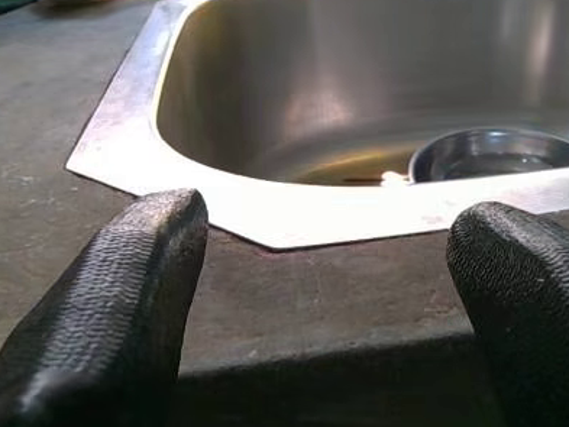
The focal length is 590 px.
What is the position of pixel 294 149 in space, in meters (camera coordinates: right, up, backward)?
(0.010, 0.064, -0.589)

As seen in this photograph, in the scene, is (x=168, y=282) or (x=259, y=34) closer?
(x=168, y=282)

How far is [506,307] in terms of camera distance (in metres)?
0.083

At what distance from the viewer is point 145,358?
0.221 feet

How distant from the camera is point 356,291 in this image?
13.3 cm

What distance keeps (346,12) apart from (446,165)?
0.203 m

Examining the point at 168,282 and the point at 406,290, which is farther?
the point at 406,290

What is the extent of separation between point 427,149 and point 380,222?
32.4cm

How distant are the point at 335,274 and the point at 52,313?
0.269 ft

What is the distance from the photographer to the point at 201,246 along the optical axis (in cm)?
11.0

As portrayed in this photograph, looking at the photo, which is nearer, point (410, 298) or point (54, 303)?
point (54, 303)

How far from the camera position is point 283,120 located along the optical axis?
578 mm

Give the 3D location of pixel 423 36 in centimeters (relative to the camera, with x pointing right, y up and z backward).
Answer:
(14.0, 17.7, -58.0)

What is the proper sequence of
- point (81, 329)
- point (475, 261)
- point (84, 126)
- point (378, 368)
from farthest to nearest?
1. point (84, 126)
2. point (378, 368)
3. point (475, 261)
4. point (81, 329)

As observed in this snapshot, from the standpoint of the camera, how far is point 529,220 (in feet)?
0.288

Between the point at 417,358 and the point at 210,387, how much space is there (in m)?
0.042

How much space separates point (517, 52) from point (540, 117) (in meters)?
0.069

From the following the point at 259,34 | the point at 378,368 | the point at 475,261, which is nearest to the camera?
the point at 475,261

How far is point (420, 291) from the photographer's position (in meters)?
0.130

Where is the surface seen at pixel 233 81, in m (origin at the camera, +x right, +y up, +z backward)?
(-0.044, 0.116, -0.513)

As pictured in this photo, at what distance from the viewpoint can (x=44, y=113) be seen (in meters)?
0.271

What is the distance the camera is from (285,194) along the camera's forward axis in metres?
0.172

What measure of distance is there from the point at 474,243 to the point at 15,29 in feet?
1.483
